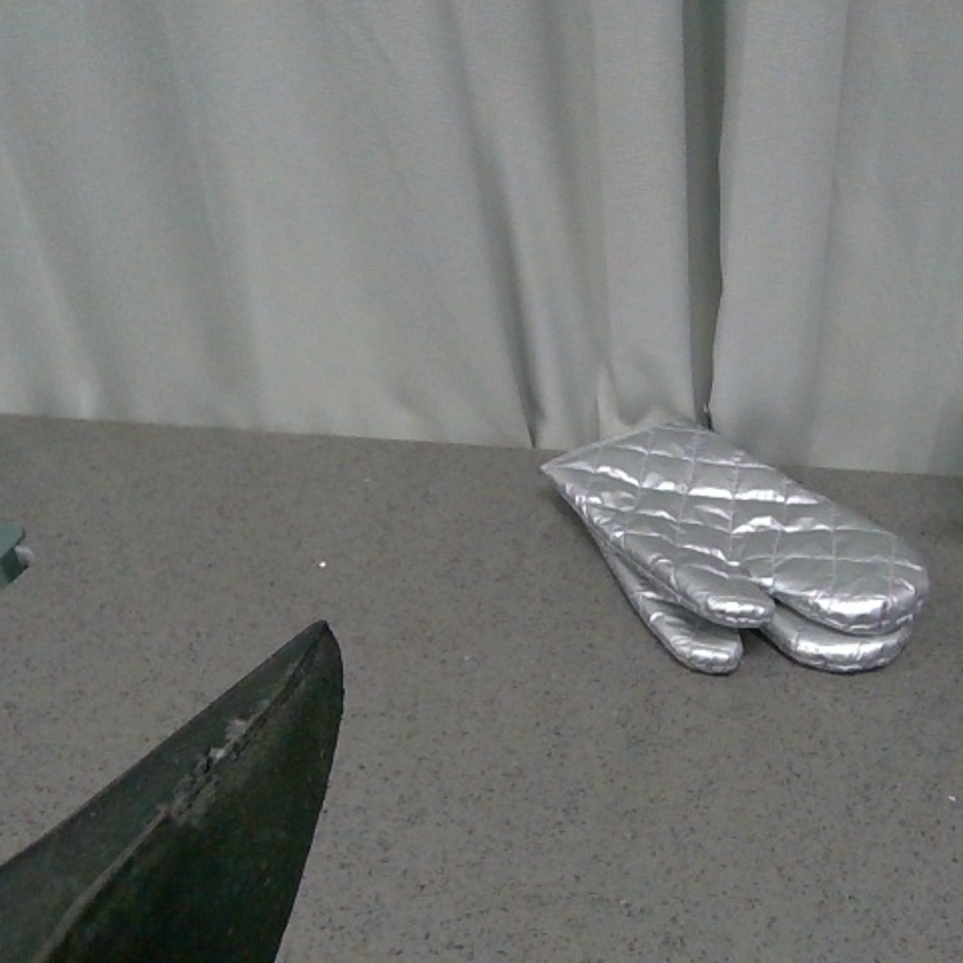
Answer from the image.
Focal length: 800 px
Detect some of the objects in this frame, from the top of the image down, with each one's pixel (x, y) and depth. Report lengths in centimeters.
- silver quilted oven mitt: [683, 516]; 57.1 cm
- silver quilted oven mitt: [699, 645]; 48.5 cm

